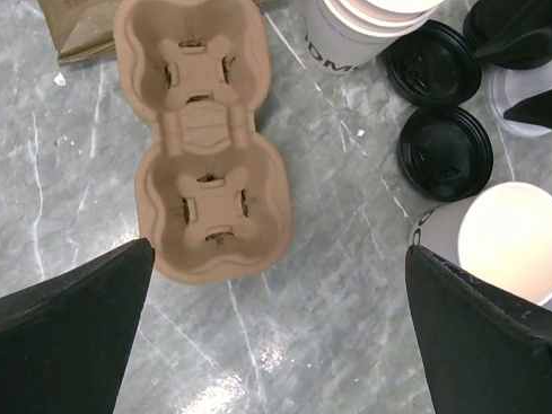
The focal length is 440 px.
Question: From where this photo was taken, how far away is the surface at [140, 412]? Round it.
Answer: 36 centimeters

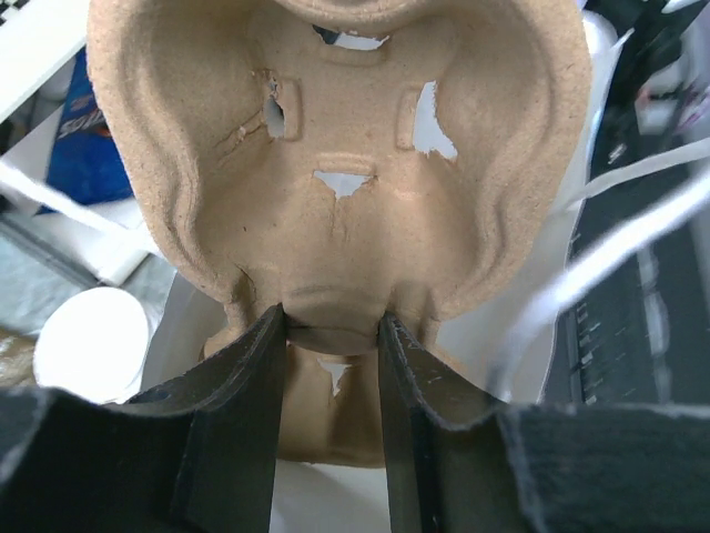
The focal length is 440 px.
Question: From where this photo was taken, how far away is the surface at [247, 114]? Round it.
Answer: 12 centimeters

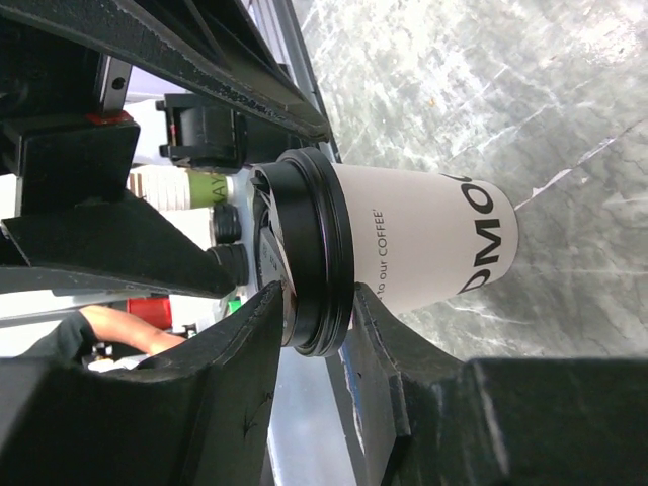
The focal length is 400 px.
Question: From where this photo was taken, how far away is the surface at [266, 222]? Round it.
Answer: 16 centimeters

